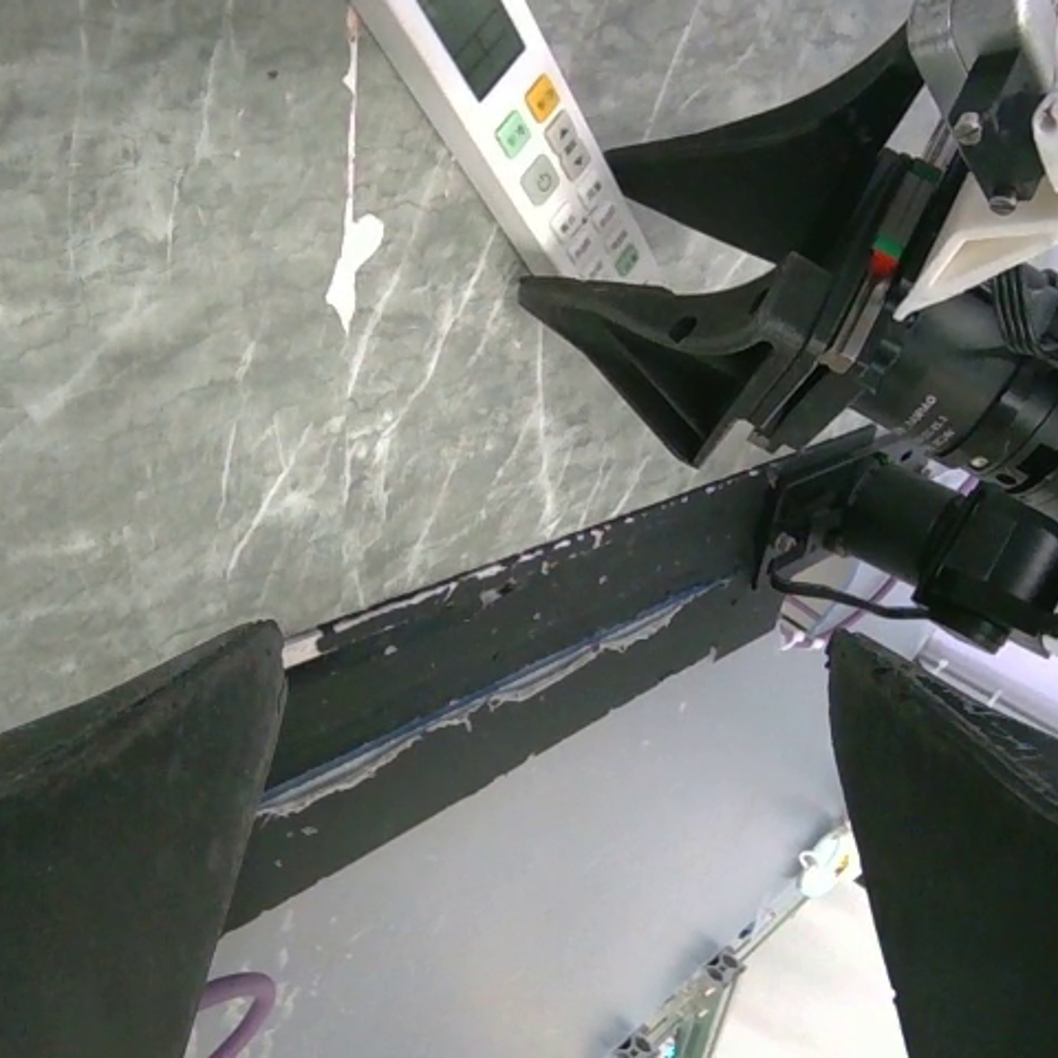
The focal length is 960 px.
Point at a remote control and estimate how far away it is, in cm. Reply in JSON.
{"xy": [466, 49], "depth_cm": 24.8}
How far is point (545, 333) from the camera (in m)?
0.342
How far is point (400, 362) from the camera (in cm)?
30.0
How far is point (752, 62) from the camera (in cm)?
36.2
